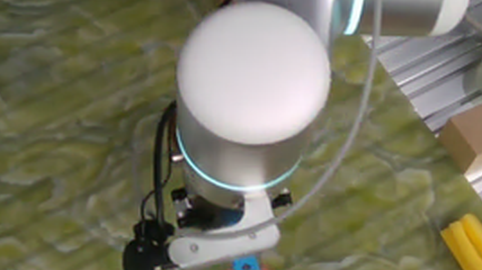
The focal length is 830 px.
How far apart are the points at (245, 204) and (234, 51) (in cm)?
21.4
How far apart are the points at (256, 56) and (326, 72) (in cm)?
4.2
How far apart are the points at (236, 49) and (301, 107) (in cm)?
5.0
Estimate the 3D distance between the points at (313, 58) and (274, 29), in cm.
2.8
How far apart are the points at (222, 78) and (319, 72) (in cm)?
5.6
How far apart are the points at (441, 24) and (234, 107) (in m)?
0.201
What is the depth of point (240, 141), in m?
0.503
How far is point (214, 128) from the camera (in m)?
0.500
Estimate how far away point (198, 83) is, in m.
0.478
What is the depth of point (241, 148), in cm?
51.6
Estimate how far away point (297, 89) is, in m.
0.473
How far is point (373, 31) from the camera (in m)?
0.605
